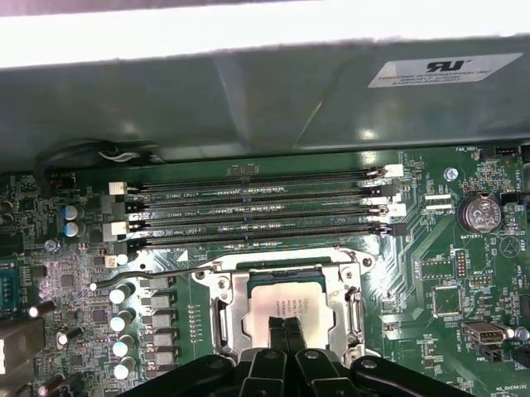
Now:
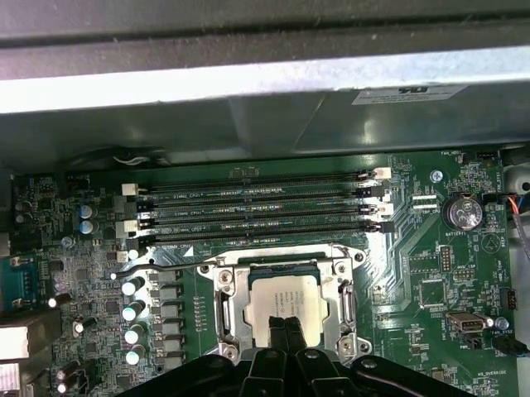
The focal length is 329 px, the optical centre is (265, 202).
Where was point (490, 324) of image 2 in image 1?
[511, 335]
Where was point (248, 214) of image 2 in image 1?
[247, 215]
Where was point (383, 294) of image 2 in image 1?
[394, 302]
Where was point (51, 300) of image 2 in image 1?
[32, 309]
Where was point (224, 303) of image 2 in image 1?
[221, 311]
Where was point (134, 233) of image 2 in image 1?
[123, 236]
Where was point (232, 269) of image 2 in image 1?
[229, 275]
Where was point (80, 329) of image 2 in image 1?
[64, 341]
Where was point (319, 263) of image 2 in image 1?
[324, 268]
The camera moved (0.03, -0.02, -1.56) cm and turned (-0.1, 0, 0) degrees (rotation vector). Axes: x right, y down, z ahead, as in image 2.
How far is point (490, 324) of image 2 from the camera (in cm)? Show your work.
Match in image 1: (511, 335)
Lens distortion: small
Without the rotation = (511, 335) rotated by (0.1, 0, 0) degrees = (511, 334)
Shift in x = 511 - 490 = 21 px
Pixels from centre = 511 - 265 = 246 px
Depth = (focal length * move right - pixels from centre * move ahead) / shift = (329 * 0.03 - 246 * (-1.56)) / 21 = (9.87 - (-383.76)) / 21 = 393.63 / 21 = 18.7 cm
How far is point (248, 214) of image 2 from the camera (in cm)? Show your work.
Match in image 1: (247, 215)
Lens distortion: small
Without the rotation = (247, 215) rotated by (0.1, 0, 0) degrees = (247, 214)
Shift in x = 247 - 248 = -1 px, too small to triangulate
Estimated depth ~ 19.9 cm
